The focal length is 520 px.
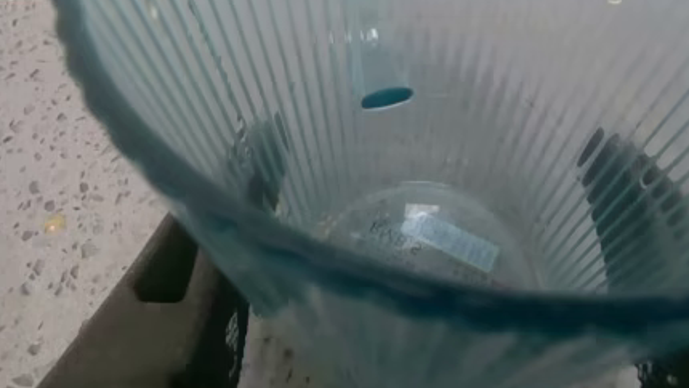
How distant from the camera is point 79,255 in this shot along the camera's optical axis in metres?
0.153

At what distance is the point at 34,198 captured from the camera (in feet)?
0.536

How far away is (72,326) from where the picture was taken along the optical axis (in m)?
0.141

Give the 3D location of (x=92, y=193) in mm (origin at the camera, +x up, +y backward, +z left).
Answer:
(0, -164, 76)

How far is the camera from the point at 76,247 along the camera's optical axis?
0.505ft

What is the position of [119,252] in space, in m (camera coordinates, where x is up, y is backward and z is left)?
(-0.016, -0.153, 0.063)

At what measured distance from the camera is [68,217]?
159mm

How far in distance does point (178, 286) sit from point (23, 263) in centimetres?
9.2

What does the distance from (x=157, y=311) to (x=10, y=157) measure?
0.125m

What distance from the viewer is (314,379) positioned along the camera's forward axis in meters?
0.132

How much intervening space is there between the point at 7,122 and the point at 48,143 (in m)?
0.019

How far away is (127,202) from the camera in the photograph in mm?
162

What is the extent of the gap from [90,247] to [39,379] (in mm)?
36

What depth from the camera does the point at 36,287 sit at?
0.483 feet

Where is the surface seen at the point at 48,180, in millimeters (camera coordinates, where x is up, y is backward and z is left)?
(4, -167, 90)

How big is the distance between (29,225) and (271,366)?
0.084 meters

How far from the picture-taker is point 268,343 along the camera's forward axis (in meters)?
0.137
